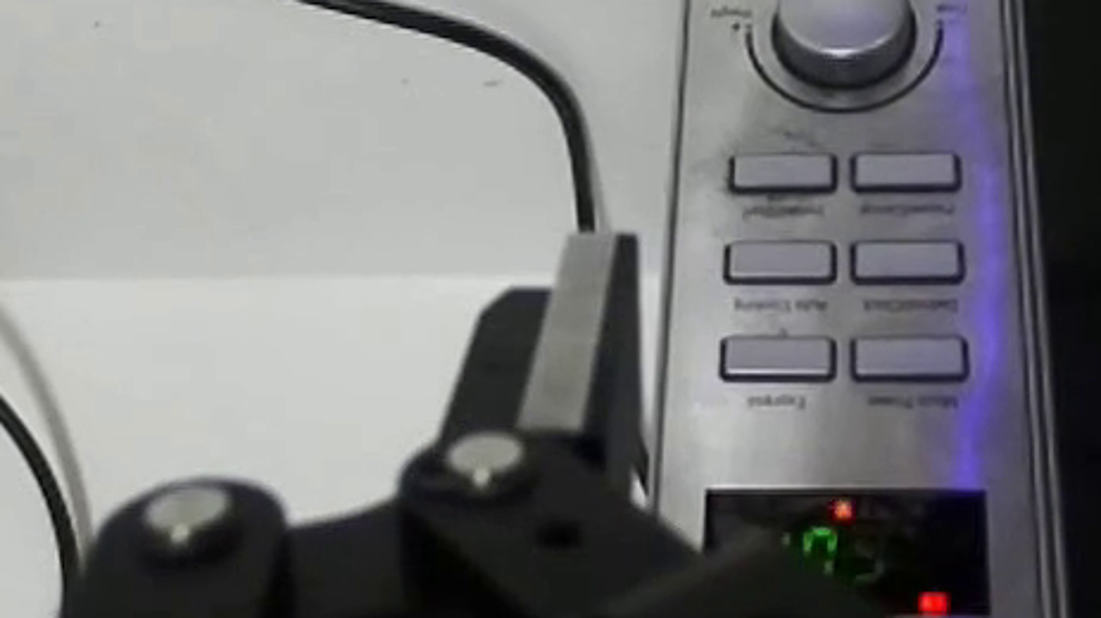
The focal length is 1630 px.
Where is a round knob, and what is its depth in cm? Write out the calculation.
Position in the image: (847, 22)
Opposite edges: (776, 19), (911, 19)
Size in the image = 911 - 776 = 135 px
True size ≈ 3.0 cm
Distance = focal length × true size / size in the image = 1630 × 3.0 / 135 = 36.2 cm
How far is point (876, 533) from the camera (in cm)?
31.4
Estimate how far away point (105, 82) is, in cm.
56.8
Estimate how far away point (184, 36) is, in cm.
54.3
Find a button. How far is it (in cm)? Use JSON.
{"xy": [890, 260], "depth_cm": 34.3}
